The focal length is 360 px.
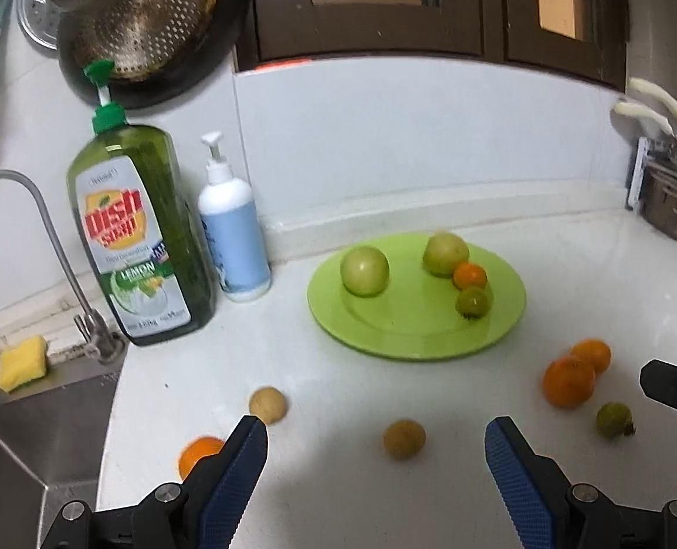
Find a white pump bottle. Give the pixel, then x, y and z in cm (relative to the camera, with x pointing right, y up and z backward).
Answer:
(233, 239), at (-10.8, 3.8, -36.1)

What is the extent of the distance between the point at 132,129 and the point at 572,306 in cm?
47.9

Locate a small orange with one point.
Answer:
[199, 452]

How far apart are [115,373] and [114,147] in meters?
0.249

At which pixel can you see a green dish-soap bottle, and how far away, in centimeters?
(136, 234), 29.4 centimeters

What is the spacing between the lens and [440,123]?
45.1cm

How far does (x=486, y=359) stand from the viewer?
0.282 metres

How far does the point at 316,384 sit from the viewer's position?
0.929ft

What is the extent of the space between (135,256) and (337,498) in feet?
0.887

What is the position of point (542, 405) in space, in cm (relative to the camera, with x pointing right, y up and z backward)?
(15.6, -9.7, -23.0)

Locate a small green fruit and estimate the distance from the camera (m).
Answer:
(613, 418), 0.185 m

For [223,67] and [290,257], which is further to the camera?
[290,257]

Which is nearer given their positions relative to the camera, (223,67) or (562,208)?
(223,67)

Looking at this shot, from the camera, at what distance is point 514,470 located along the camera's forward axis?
0.075 m

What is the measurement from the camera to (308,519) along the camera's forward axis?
0.596 feet

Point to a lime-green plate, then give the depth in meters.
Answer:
(380,328), 0.325 meters

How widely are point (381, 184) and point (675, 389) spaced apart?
16.64 inches

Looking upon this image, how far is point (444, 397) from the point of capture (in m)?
0.254

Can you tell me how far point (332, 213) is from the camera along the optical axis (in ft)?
1.570

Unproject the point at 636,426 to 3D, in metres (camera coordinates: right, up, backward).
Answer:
(0.231, -0.111, -0.190)

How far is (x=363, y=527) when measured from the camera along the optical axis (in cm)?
17.4

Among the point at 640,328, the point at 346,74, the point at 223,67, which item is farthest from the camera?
the point at 346,74
